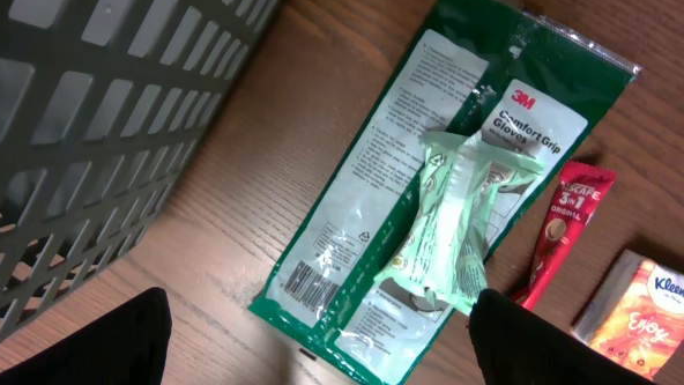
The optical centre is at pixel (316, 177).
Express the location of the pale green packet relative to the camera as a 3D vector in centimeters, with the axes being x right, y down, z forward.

(7.7, 5.8, 24.2)

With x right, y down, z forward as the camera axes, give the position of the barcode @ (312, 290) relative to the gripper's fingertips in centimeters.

(-0.3, 5.5, 19.9)

